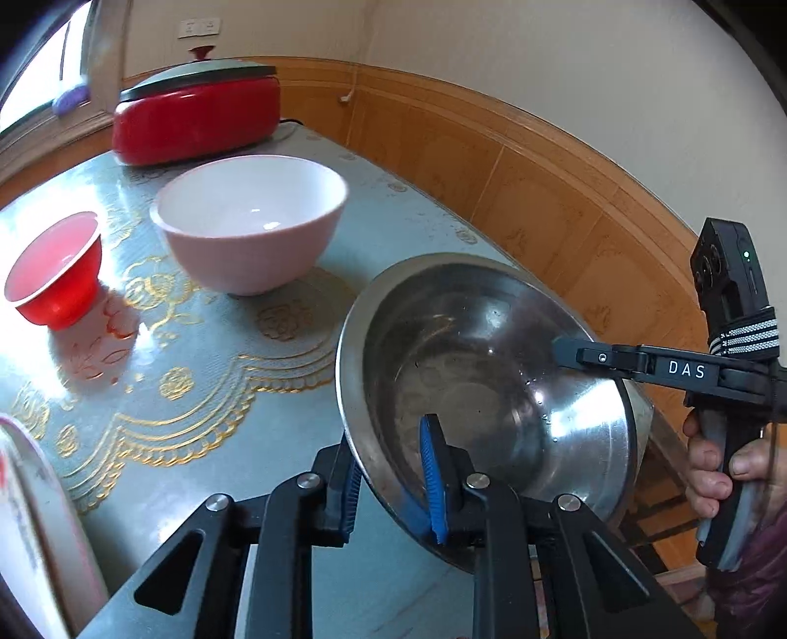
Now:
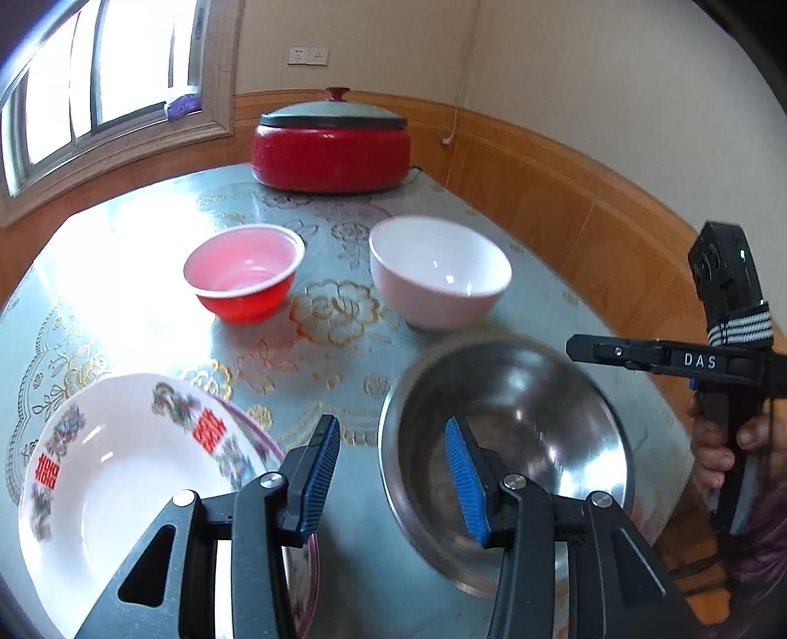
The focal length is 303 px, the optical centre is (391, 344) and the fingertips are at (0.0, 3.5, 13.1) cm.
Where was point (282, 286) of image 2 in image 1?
[81, 276]
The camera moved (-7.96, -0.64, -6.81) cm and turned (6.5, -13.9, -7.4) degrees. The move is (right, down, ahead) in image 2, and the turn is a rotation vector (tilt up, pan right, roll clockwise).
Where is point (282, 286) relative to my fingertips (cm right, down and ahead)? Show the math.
Same point in image 1: (81, 276)
Lens distortion: too large to triangulate
Depth ≈ 23.5 cm
Right of the camera ≈ -9.0 cm
Down from the camera ≈ -4.8 cm
From the fingertips = (right, down, depth) - fingertips = (-9.0, -4.8, 23.5) - (0.0, 3.5, 13.1) = (-9.0, -8.3, 10.4) cm
Would the fingertips close on that exact spot? no
